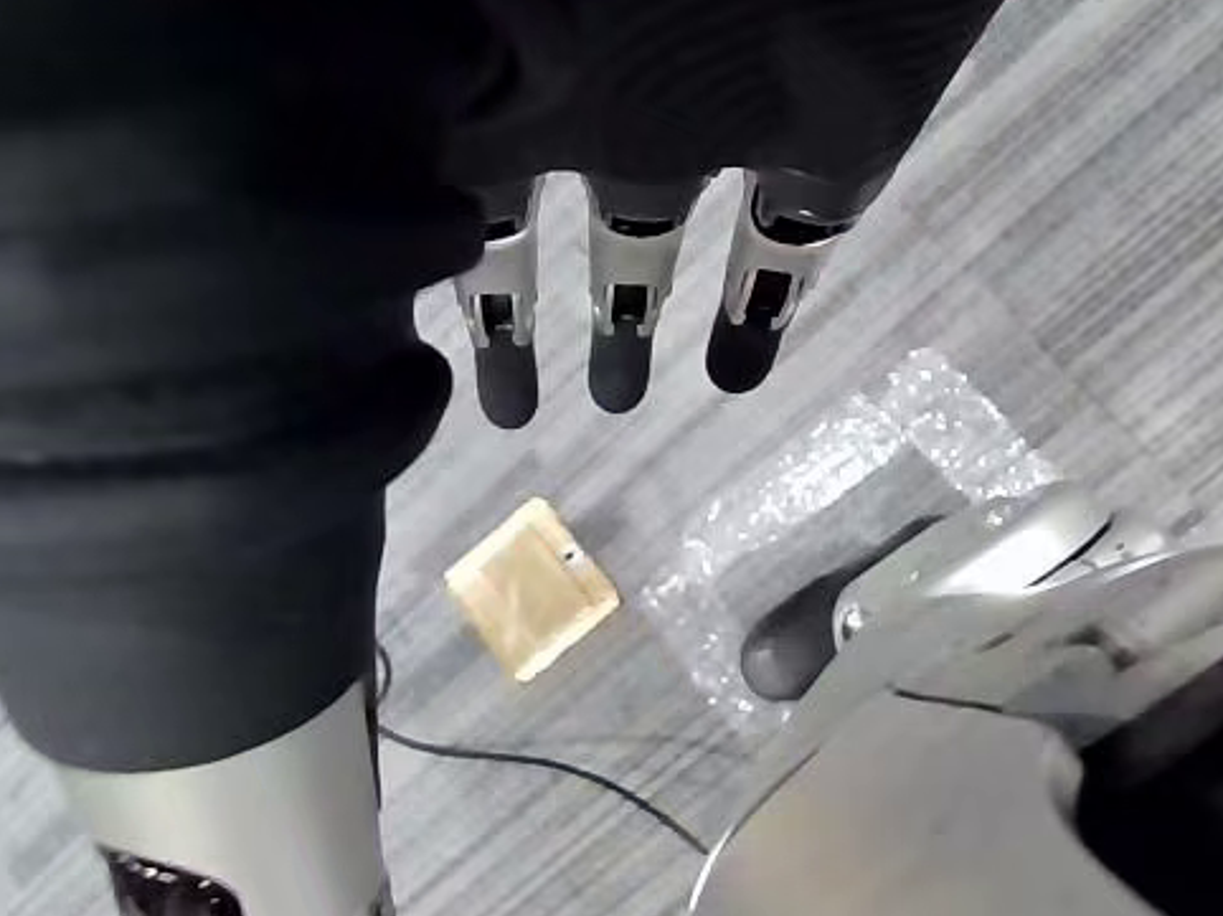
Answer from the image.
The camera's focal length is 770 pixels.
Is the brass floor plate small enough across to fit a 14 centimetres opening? Yes
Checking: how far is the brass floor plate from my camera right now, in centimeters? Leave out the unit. 61.4
